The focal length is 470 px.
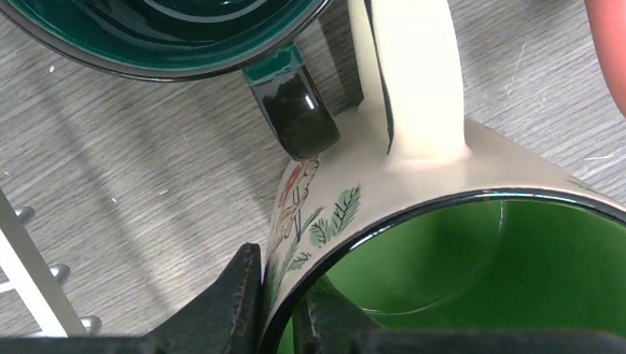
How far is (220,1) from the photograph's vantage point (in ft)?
0.552

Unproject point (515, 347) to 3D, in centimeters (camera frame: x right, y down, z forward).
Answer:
(1.5, 1.3, 3.4)

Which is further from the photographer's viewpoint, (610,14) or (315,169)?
(610,14)

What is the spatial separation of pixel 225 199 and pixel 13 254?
3.52 inches

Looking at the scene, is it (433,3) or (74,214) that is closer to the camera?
(433,3)

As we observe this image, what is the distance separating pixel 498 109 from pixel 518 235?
2.17 inches

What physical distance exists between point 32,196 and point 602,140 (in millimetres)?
248

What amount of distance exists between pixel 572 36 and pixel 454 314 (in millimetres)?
120

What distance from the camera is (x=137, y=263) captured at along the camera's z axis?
0.209m

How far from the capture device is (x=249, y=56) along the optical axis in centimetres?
10.2

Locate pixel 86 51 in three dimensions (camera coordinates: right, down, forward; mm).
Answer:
(-48, -27, 97)

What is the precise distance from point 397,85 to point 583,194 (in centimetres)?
4.3

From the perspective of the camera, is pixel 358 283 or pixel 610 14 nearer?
pixel 610 14

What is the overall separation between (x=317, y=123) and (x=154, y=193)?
0.103 metres

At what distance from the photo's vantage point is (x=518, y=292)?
0.171m

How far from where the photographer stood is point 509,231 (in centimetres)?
18.2

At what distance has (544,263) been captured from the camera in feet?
0.521

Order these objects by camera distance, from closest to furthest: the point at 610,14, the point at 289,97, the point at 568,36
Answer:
the point at 289,97 → the point at 610,14 → the point at 568,36

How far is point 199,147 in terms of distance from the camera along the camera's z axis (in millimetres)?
193

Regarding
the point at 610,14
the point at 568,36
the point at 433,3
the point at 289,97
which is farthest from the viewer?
the point at 568,36

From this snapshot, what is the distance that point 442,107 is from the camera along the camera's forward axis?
0.100 m

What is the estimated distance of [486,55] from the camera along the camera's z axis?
0.627 feet

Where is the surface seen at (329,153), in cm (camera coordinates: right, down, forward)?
(0.4, -0.7, 13.7)
